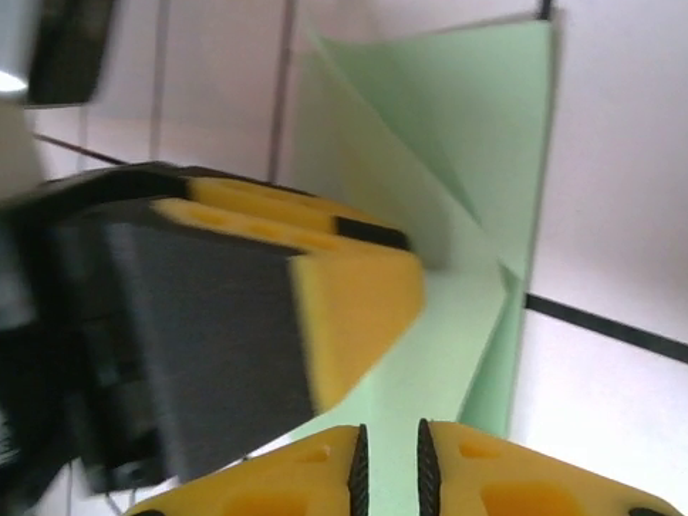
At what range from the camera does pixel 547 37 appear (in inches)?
4.94

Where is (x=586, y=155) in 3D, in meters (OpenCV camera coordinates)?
(0.054, -0.023, 0.121)

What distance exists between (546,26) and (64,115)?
1.101 ft

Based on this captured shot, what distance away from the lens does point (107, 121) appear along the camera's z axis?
12.59 inches

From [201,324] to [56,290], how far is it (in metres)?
0.031

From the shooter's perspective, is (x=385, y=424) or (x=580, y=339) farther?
(x=385, y=424)

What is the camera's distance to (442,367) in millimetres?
154

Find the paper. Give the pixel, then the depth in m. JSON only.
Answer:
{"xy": [482, 113], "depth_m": 0.140}

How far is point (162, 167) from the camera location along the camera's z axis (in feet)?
0.533

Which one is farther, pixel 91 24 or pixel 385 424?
pixel 385 424

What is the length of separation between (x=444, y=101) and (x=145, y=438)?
11.1cm

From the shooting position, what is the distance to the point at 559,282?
0.127 metres

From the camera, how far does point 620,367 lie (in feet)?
0.387

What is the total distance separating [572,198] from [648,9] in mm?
42

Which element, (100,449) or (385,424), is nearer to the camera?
(100,449)

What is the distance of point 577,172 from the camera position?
0.122 meters

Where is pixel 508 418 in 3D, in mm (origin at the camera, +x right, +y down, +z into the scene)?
(41, 41, 140)

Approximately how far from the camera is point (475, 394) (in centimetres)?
14.7
